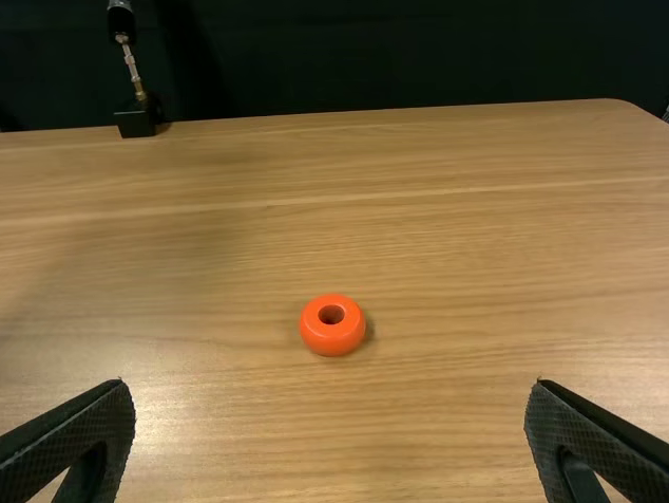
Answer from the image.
Operator: Which is farther away in this picture, the spot at pixel (265,90) or the spot at pixel (184,339)?
[1] the spot at pixel (184,339)
[2] the spot at pixel (265,90)
Robot: 2
Operator: Which is further off, the spot at pixel (581,148) or the spot at pixel (196,26)?
[1] the spot at pixel (581,148)
[2] the spot at pixel (196,26)
Robot: 2
Operator: farther from camera: the spot at pixel (113,100) than the spot at pixel (252,178)?
[1] Yes
[2] No
Robot: 1
Operator: Give the depth of the spot at pixel (269,265) relative to the camera.
[1] 321.1cm
[2] 151.5cm
[3] 33.7cm
[4] 71.5cm
Robot: 3
